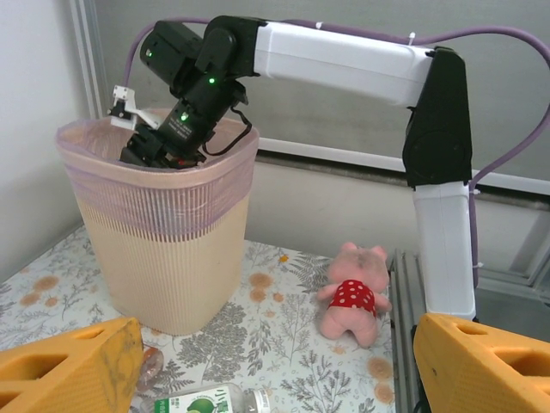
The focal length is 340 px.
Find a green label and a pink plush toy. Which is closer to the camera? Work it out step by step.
Green label: pixel (212, 400), depth ≈ 42.0 cm
Pink plush toy: pixel (357, 273), depth ≈ 60.9 cm
Comparison: 42.0 < 60.9
Closer to the camera: green label
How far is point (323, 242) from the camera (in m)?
0.903
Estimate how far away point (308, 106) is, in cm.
73.0
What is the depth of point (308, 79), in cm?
36.1
